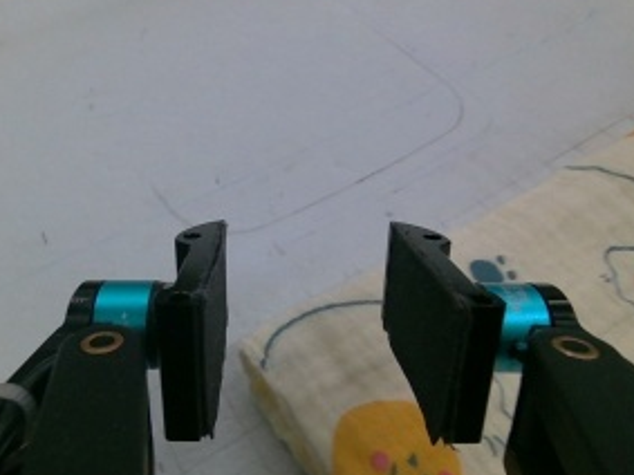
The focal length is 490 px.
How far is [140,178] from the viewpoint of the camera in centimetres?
18.2

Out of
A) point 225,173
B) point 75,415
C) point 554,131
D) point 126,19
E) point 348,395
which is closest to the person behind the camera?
point 75,415

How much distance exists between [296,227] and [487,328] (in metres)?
0.108

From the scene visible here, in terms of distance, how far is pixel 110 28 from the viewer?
0.241m

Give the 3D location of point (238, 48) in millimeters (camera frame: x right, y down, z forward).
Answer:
(-40, -95, 240)

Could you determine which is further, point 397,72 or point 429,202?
point 397,72

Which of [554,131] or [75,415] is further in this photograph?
[554,131]

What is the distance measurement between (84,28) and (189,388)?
0.771 feet

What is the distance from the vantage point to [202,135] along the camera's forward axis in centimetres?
20.0

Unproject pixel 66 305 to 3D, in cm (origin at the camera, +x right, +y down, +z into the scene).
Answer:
(-8.0, 2.2, 14.6)

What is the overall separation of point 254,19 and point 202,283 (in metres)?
0.221

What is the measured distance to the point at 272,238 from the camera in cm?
17.2

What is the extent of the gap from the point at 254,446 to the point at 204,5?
232 millimetres

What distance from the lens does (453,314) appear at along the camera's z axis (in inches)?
3.06

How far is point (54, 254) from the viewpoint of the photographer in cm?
15.7

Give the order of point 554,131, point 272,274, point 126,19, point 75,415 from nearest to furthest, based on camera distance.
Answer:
point 75,415, point 272,274, point 554,131, point 126,19

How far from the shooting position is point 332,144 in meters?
0.204

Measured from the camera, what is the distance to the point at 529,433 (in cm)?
7.3

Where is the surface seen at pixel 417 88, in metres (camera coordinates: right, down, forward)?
(0.046, -0.070, 0.234)

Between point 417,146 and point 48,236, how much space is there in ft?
0.488

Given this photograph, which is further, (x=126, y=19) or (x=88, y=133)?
(x=126, y=19)

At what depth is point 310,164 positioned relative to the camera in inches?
7.73

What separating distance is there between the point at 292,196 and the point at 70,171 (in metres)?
0.087
